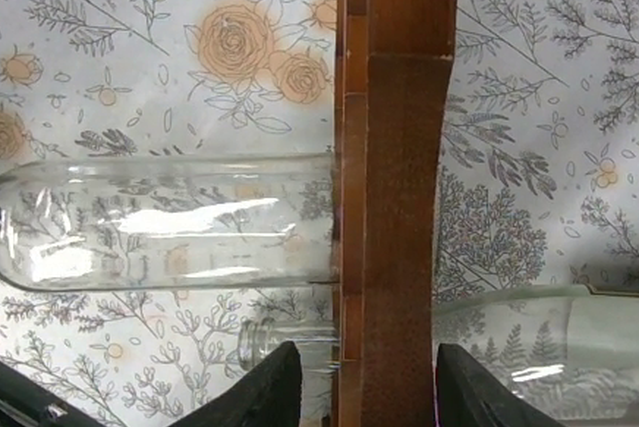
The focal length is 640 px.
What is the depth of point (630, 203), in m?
0.392
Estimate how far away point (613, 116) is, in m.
0.380
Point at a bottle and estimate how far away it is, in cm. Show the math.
Position in the image: (175, 220)
Opposite edges: (117, 158), (119, 289)
Apparent span = √((119 − 117)² + (289 − 158)²) = 131 px
True span ≈ 7.6 cm
Distance = focal length × true span / apparent span = 640 × 7.6 / 131 = 37.1 cm
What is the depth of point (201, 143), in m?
0.362
